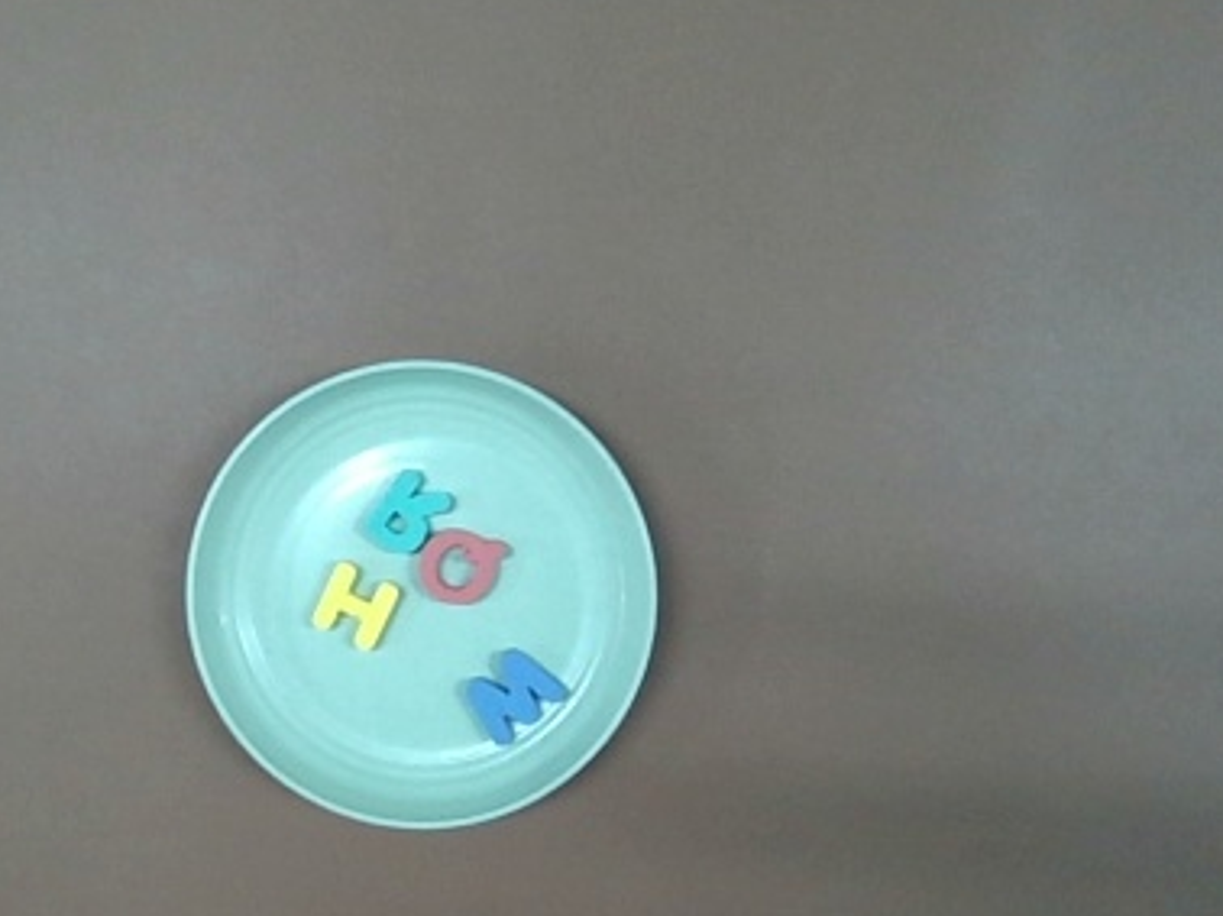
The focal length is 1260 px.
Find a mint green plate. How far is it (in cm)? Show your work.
Location: (380, 736)
Edges: (189, 595), (655, 595)
Apparent size = 655 - 189 = 466 px
True size ≈ 19.8 cm
Distance from the camera = focal length · true size / apparent size = 1260 · 19.8 / 466 = 53.5 cm
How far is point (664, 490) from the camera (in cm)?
54.5
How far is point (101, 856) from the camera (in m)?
0.582
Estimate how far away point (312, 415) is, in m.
0.531
